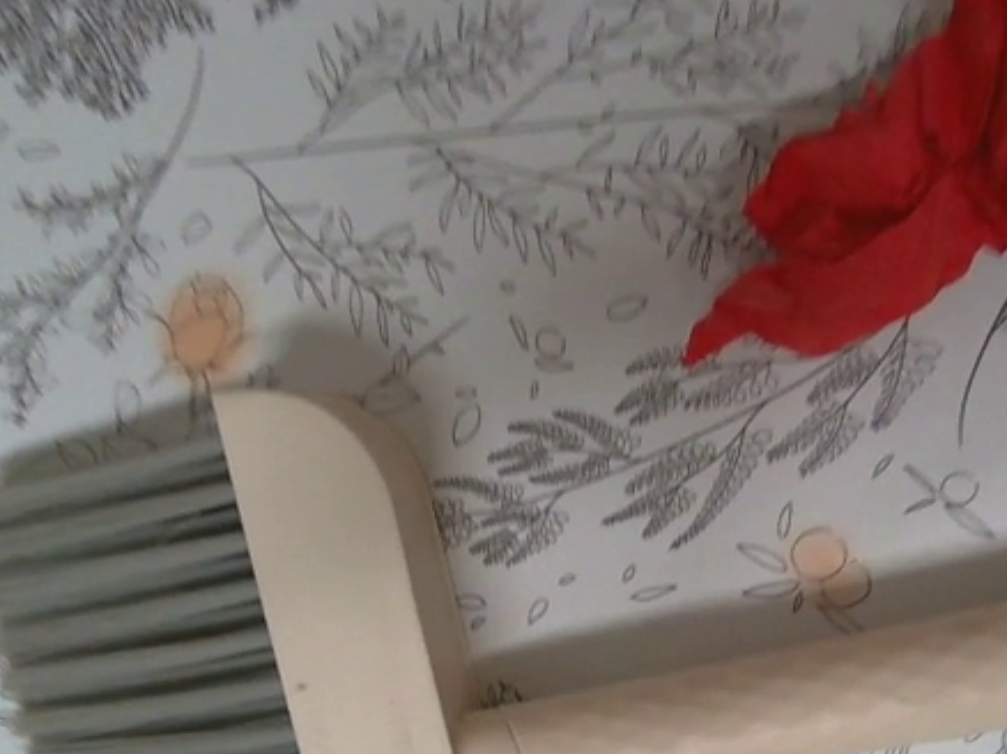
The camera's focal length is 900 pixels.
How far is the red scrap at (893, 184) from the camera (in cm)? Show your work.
Physical size ≈ 3.4 cm
Edge pixels: (833, 126), (971, 261)
Apparent size = √((971 - 833)² + (261 - 126)²) = 193 px
Distance = focal length × physical size / apparent size = 900 × 3.4 / 193 = 15.9 cm
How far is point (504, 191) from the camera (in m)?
0.177
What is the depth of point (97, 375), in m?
0.190
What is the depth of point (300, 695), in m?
0.168
